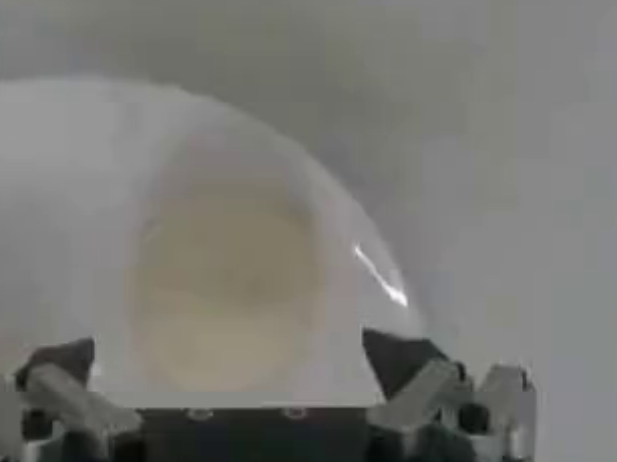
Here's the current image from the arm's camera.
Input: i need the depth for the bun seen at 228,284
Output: 11.3 in from the camera.
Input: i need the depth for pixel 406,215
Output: 13.5 in from the camera.
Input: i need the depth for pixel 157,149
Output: 10.5 in from the camera.
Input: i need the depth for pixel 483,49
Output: 14.6 in from the camera.
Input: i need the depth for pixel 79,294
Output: 10.1 in from the camera.
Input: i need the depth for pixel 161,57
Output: 10.9 in from the camera.
